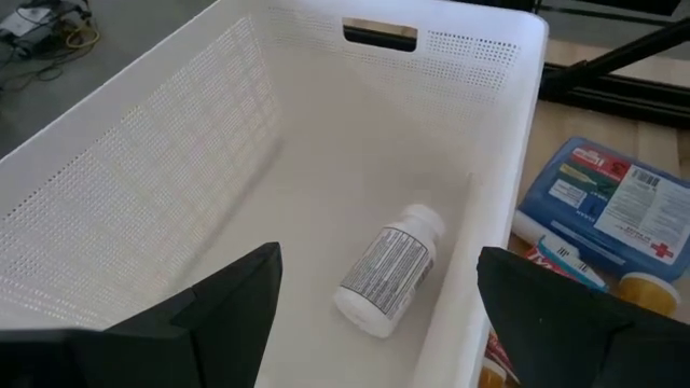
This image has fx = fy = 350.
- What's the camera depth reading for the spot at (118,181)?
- 0.288 m.
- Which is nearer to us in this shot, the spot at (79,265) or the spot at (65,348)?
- The spot at (65,348).
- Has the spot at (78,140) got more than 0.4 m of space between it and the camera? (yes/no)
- No.
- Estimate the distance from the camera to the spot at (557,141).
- 0.487 m.
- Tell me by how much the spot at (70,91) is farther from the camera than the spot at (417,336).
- 1.869 m.
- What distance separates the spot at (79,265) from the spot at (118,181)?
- 0.073 m.
